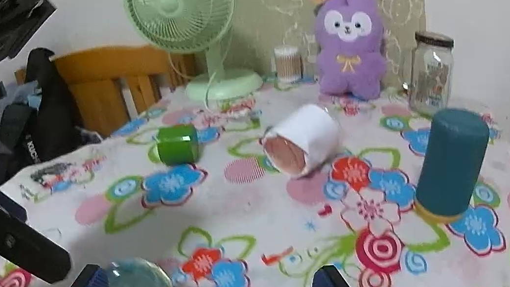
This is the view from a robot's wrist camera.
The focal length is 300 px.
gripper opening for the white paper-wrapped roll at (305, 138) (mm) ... 66
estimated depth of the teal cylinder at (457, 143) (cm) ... 19.3
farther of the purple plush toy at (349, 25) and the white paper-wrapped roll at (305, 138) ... purple plush toy
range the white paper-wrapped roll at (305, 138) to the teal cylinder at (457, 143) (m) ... 0.165
